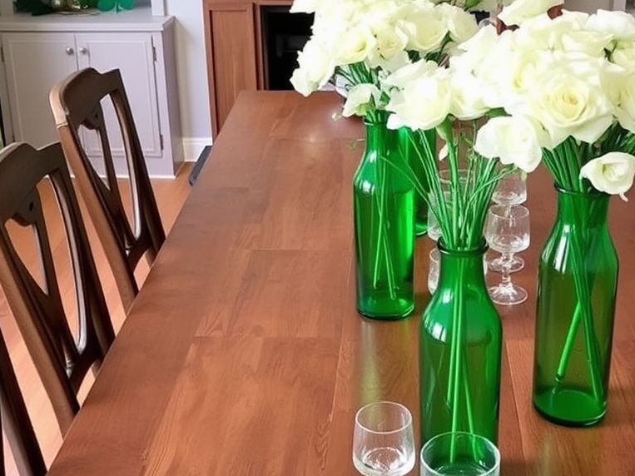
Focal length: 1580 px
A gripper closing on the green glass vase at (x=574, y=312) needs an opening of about 0.09 m.
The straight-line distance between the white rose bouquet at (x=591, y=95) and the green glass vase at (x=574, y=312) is 0.33 m.
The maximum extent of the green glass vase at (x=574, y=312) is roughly 0.27 m.
